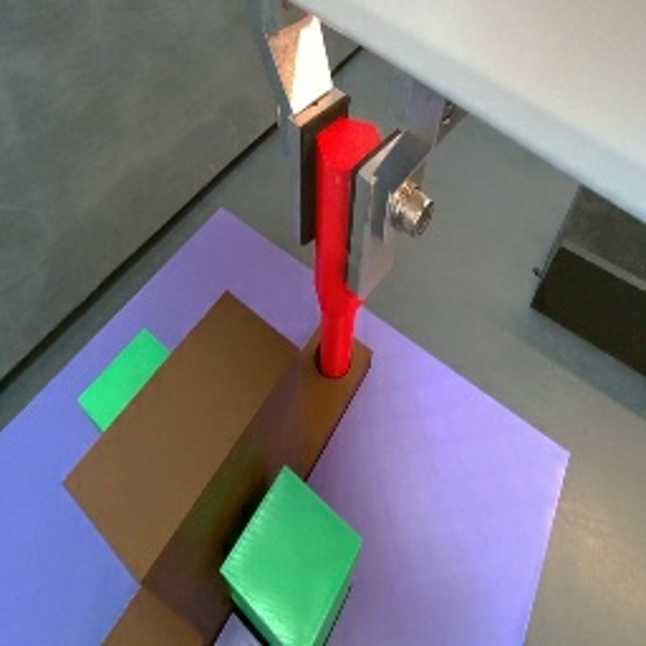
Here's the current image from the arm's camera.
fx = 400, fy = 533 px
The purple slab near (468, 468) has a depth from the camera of 0.185 meters.
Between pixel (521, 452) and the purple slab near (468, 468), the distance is 0.028 meters.
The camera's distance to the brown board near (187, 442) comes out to 0.104 meters.
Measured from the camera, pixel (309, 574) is 0.113 meters away.
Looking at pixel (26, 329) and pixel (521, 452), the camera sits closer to pixel (521, 452).
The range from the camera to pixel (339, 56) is 0.468 meters.
